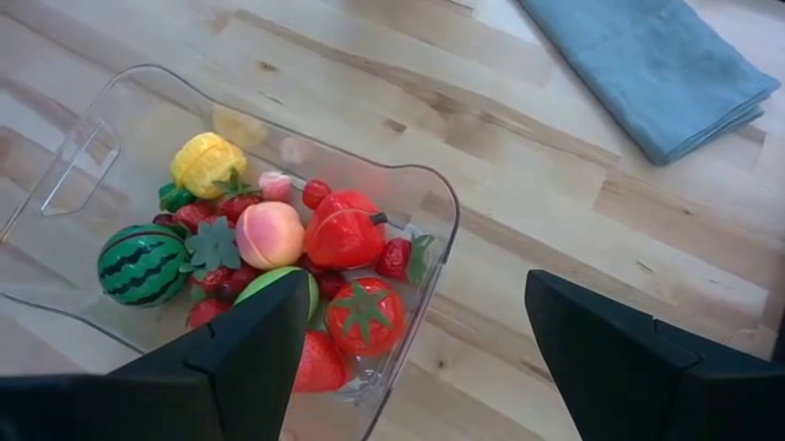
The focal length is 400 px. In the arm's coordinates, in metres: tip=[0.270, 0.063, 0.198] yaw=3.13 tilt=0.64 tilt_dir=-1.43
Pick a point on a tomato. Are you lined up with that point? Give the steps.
Tomato: pixel (366, 310)
Going straight down, the gripper lands at: (434, 315)
Offset right in the picture: about -0.045 m
Offset up in the picture: about 0.001 m
Picture right, in the arm's axes = (cos(yaw), sin(yaw)) = (cos(3.13), sin(3.13)) = (-1.000, 0.012)
Picture up, in the arm's axes = (-sin(yaw), cos(yaw)) = (-0.012, -1.000)
Move = offset right * picture right + offset up * picture up = -0.045 * (-1.000, 0.012) + 0.001 * (-0.012, -1.000) = (0.045, -0.002) m
Goal = tip + move = (0.270, 0.063) + (0.045, -0.002) = (0.315, 0.061) m
Distance to move = sqrt(0.045^2 + (-0.002)^2) = 0.045 m
Lined up (within 0.02 m)? 0.045 >= 0.02, so no
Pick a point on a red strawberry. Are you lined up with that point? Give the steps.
Red strawberry: pixel (323, 369)
Going straight down, the gripper lands at: (434, 315)
Offset right in the picture: about -0.075 m
Offset up in the picture: about -0.037 m
Picture right, in the arm's axes = (cos(yaw), sin(yaw)) = (cos(3.13), sin(3.13)) = (-1.000, 0.012)
Picture up, in the arm's axes = (-sin(yaw), cos(yaw)) = (-0.012, -1.000)
Move = offset right * picture right + offset up * picture up = -0.075 * (-1.000, 0.012) + (-0.037) * (-0.012, -1.000) = (0.075, 0.036) m
Goal = tip + move = (0.270, 0.063) + (0.075, 0.036) = (0.345, 0.099) m
Distance to move = sqrt(0.075^2 + 0.036^2) = 0.083 m
Lined up (within 0.02 m)? 0.083 >= 0.02, so no
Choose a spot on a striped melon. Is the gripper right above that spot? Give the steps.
Striped melon: pixel (142, 256)
Going straight down, the gripper lands at: (434, 315)
Offset right in the picture: about -0.203 m
Offset up in the picture: about 0.038 m
Picture right, in the arm's axes = (cos(yaw), sin(yaw)) = (cos(3.13), sin(3.13)) = (-1.000, 0.012)
Picture up, in the arm's axes = (-sin(yaw), cos(yaw)) = (-0.012, -1.000)
Move = offset right * picture right + offset up * picture up = -0.203 * (-1.000, 0.012) + 0.038 * (-0.012, -1.000) = (0.203, -0.040) m
Goal = tip + move = (0.270, 0.063) + (0.203, -0.040) = (0.473, 0.023) m
Distance to move = sqrt(0.203^2 + (-0.040)^2) = 0.207 m
Lined up (within 0.02 m)? 0.207 >= 0.02, so no
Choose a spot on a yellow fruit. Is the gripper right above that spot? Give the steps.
Yellow fruit: pixel (209, 157)
Going straight down, the gripper lands at: (434, 315)
Offset right in the picture: about -0.175 m
Offset up in the picture: about 0.121 m
Picture right, in the arm's axes = (cos(yaw), sin(yaw)) = (cos(3.13), sin(3.13)) = (-1.000, 0.012)
Picture up, in the arm's axes = (-sin(yaw), cos(yaw)) = (-0.012, -1.000)
Move = offset right * picture right + offset up * picture up = -0.175 * (-1.000, 0.012) + 0.121 * (-0.012, -1.000) = (0.174, -0.123) m
Goal = tip + move = (0.270, 0.063) + (0.174, -0.123) = (0.444, -0.060) m
Distance to move = sqrt(0.174^2 + (-0.123)^2) = 0.213 m
Lined up (within 0.02 m)? 0.213 >= 0.02, so no
